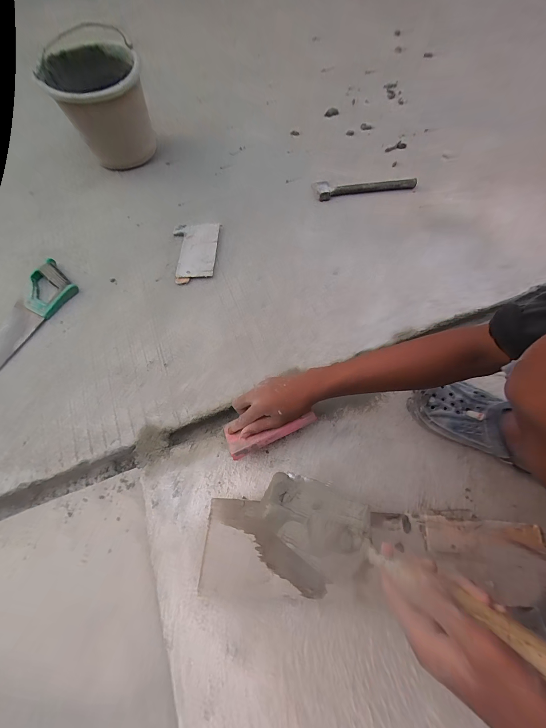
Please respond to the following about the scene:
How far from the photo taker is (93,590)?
414 mm

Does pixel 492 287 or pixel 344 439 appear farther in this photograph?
pixel 492 287

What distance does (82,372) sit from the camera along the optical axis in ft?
1.824

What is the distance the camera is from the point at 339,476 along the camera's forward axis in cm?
46.6

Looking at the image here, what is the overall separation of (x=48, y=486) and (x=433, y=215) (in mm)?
1069

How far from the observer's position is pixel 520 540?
1.307 feet

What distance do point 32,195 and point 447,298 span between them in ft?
3.742

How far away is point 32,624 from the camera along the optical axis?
0.401 metres

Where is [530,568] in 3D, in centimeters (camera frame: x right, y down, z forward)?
(36.3, 28.9, 38.3)

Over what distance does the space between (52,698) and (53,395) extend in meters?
0.444

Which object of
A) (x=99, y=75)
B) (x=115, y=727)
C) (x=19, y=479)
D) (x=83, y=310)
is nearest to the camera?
(x=115, y=727)

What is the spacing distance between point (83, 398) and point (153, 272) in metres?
0.321

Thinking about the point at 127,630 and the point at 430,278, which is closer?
the point at 127,630

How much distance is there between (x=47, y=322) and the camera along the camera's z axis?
60.1 centimetres

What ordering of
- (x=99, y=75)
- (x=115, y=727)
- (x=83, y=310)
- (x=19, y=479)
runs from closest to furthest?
(x=115, y=727), (x=19, y=479), (x=83, y=310), (x=99, y=75)

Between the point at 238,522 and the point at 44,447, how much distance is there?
39.3 centimetres

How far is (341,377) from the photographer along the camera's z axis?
0.412 meters

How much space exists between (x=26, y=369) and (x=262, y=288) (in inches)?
20.44

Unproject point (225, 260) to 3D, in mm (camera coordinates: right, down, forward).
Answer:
(-114, -250, 659)

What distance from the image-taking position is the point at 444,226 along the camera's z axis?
69.9 centimetres

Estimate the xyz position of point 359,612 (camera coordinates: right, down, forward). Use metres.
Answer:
(0.120, 0.345, 0.376)

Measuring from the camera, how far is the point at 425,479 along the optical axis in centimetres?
45.4

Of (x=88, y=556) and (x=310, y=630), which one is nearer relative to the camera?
(x=310, y=630)
